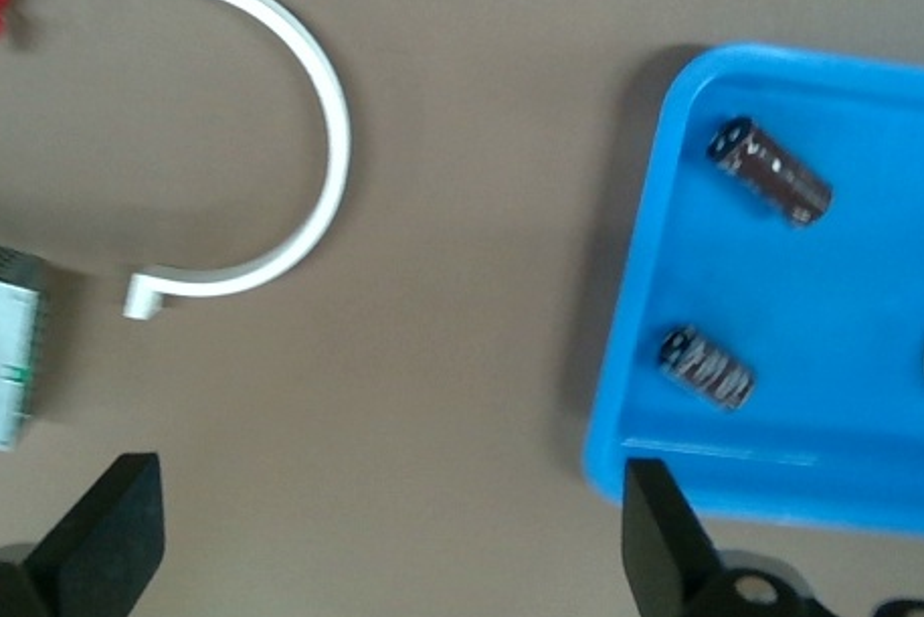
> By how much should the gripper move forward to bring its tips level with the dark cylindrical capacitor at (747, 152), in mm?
Roughly 230 mm ahead of the tips.
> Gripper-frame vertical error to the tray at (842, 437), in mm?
For the arm to point straight at the tray at (842, 437), its up/down shift in gripper coordinates is 106 mm down.
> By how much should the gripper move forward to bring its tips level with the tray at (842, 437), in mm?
Roughly 298 mm ahead of the tips.
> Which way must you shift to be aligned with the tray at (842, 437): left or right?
The answer is right.
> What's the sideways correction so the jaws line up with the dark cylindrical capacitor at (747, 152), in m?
0.162 m right to line up with the dark cylindrical capacitor at (747, 152).
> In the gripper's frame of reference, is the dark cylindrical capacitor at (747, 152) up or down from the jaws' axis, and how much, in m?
The gripper's vertical error to the dark cylindrical capacitor at (747, 152), expressed in its own frame, is 0.067 m up.
